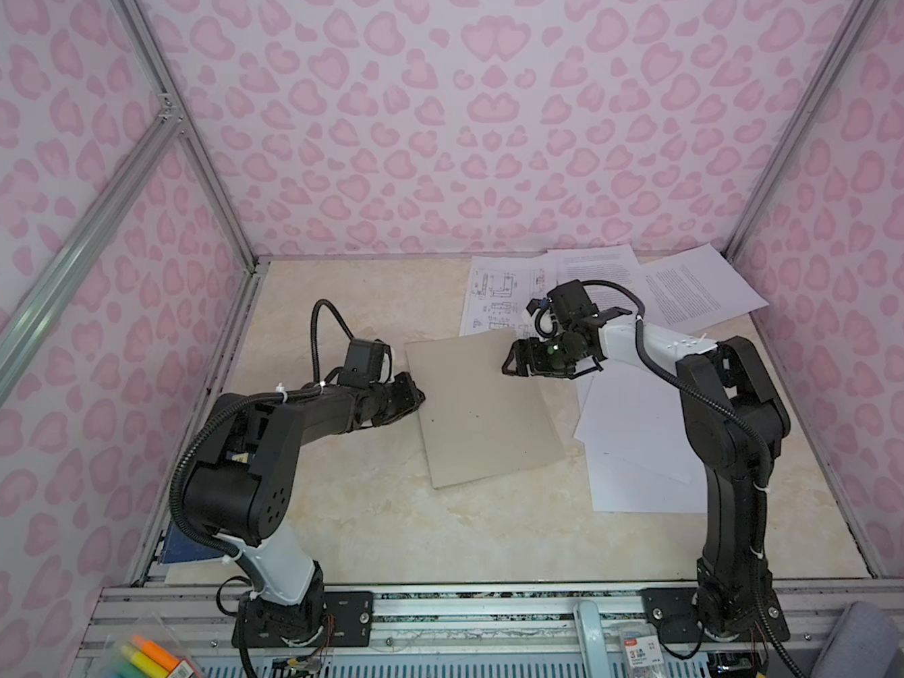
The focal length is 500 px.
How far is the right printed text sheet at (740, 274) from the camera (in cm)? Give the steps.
Real span ≈ 20.5 cm
Edge pixels: (710, 243), (769, 304)
Span in pixels = sqrt((769 - 710)^2 + (304 - 243)^2) = 85 px
Distance from the camera = focal length * real span / span in pixels = 500 * 20.5 / 85 = 120.6 cm
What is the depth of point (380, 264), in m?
1.229
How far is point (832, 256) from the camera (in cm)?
94.8
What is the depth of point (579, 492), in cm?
87.1
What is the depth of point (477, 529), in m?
0.834
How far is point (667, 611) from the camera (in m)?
0.745
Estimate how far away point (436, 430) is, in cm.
93.9
